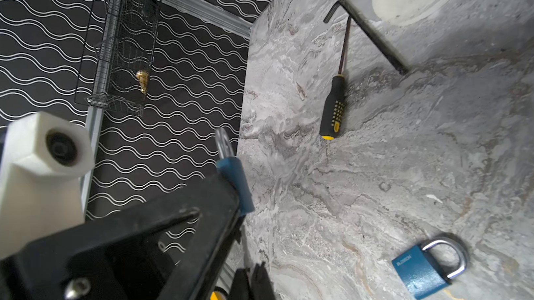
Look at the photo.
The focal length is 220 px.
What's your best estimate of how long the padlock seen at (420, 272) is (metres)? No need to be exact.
0.06 m, roughly.
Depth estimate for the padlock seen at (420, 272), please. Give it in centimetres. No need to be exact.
Its depth is about 21 cm.
